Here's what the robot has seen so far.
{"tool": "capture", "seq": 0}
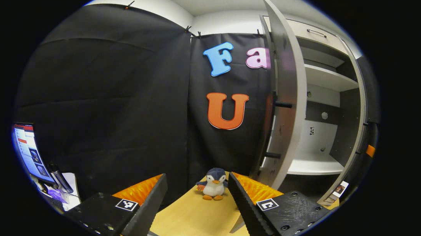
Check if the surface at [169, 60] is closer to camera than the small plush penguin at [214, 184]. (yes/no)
no
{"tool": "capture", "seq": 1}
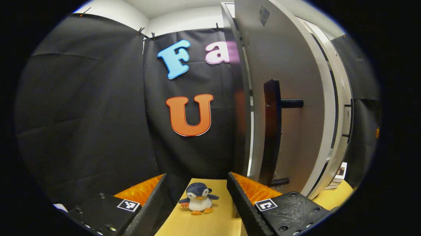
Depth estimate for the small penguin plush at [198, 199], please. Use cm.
The small penguin plush at [198, 199] sits about 42.0 centimeters away.
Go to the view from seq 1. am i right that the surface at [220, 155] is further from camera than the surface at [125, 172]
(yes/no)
yes
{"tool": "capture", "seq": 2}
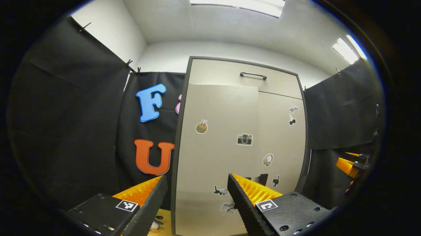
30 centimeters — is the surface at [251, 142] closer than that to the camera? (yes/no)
no
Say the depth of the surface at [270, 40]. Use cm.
The surface at [270, 40] sits about 135.6 centimeters away.
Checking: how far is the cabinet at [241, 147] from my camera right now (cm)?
The cabinet at [241, 147] sits about 36.5 centimeters away.
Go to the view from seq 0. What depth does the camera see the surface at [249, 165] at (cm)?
Close to 89.6 centimeters.
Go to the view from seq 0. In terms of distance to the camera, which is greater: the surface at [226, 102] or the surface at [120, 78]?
It's the surface at [226, 102].
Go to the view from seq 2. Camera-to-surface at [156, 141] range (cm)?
Close to 82.0 centimeters.
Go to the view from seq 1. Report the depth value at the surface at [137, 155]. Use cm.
Roughly 62.5 centimeters from the viewpoint.
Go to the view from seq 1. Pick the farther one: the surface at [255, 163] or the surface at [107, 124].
Probably the surface at [107, 124].
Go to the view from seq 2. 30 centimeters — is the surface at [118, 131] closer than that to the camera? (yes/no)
no
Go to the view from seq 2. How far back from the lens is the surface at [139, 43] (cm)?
About 138.4 centimeters from the camera.
